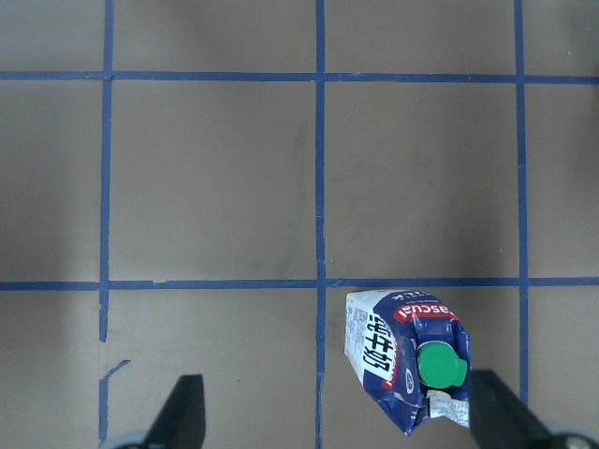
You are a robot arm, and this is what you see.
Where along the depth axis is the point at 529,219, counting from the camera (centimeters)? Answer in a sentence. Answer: From the viewpoint of this photo, the point at 529,219 is 51.2 centimeters away.
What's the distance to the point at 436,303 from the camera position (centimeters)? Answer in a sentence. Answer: The depth of the point at 436,303 is 34.9 centimeters.
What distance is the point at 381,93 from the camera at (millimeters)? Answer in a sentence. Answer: In camera coordinates, the point at 381,93 has a depth of 507 millimeters.
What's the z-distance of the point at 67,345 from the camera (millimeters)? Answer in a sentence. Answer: In camera coordinates, the point at 67,345 has a depth of 488 millimeters.
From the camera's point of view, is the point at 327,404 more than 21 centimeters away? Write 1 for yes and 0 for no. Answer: 1
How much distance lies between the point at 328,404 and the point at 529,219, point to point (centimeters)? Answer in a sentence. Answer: A string stretched from the point at 328,404 to the point at 529,219 would measure 32.1 centimeters.
